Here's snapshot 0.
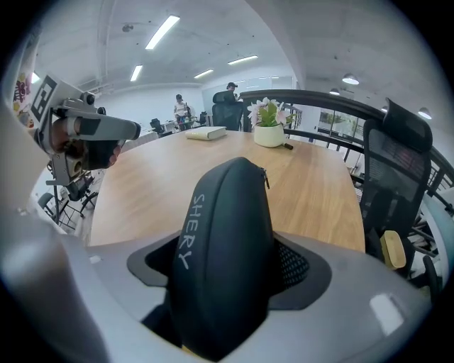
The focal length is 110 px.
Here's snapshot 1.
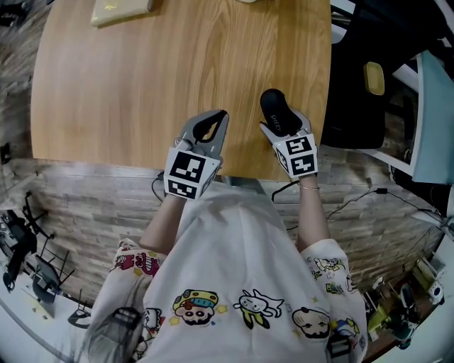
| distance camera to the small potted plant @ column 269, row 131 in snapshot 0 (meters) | 0.37 |
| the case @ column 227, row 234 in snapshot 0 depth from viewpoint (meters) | 0.07 |
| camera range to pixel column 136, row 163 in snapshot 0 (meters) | 0.40 |
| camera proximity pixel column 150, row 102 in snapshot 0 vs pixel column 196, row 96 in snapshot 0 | pixel column 150, row 102 in snapshot 0 |
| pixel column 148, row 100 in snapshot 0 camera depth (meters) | 3.75 |
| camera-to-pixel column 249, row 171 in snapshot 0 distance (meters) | 0.10 |
